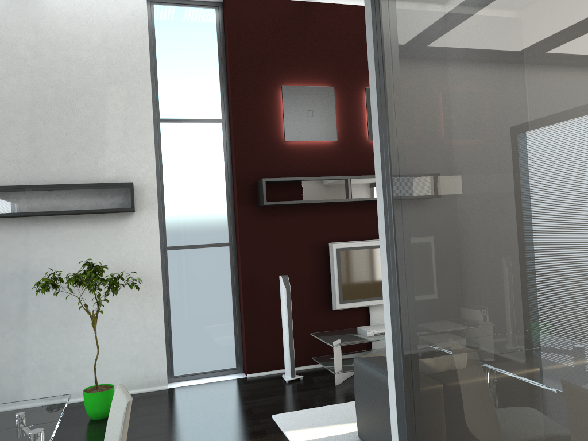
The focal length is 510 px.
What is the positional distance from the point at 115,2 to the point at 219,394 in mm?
4430

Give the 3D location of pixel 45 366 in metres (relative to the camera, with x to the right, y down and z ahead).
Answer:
(-2.60, 1.53, 5.32)

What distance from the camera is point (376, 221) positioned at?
6.49 m

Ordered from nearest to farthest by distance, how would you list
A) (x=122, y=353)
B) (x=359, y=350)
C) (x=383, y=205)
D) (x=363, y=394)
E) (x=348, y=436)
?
(x=383, y=205) < (x=363, y=394) < (x=348, y=436) < (x=122, y=353) < (x=359, y=350)

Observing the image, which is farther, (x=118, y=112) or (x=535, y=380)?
(x=118, y=112)

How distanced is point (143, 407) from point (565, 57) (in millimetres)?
5060

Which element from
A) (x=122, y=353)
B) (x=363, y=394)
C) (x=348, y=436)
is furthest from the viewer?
(x=122, y=353)

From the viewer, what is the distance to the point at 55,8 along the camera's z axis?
5.47 m

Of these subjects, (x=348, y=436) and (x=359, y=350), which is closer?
(x=348, y=436)

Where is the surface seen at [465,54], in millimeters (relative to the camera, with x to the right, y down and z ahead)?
(439, -423, 1300)

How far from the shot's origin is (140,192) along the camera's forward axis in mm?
5663

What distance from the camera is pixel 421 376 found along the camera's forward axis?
1.60 metres

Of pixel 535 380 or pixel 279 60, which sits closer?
pixel 535 380

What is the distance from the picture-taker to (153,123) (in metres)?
5.92

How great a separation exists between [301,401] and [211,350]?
1.50 metres

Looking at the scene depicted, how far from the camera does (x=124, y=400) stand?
2317 millimetres

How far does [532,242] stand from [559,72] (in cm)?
36

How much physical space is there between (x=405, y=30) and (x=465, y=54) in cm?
34

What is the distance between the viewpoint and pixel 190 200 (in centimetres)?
603

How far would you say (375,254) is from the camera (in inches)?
246

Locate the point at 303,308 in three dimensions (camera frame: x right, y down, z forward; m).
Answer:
(0.11, 1.07, 6.17)

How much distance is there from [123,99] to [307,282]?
117 inches

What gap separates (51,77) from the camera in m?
5.44
